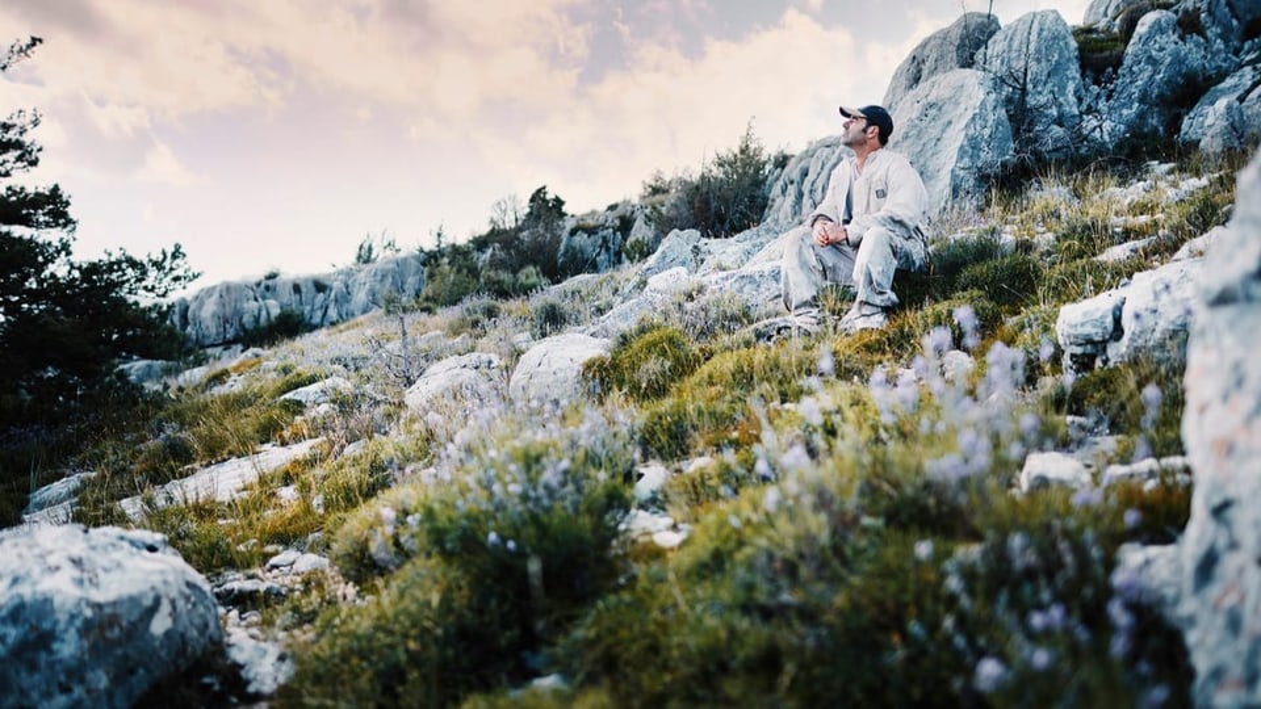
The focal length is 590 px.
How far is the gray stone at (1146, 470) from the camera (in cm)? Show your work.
Endpoints: (1102, 473), (1189, 465)
Physical size ≈ 36.9 cm
Apparent size = sqrt((1189 - 1102)^2 + (473 - 465)^2) = 87 px
Distance from the camera = focal length * physical size / apparent size = 590 * 36.9 / 87 = 250.2 cm
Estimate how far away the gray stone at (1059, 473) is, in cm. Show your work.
Endpoints: (1019, 477), (1091, 473)
Physical size ≈ 31.4 cm
Apparent size = sqrt((1091 - 1019)^2 + (477 - 473)^2) = 72 px
Distance from the camera = focal length * physical size / apparent size = 590 * 31.4 / 72 = 257.3 cm
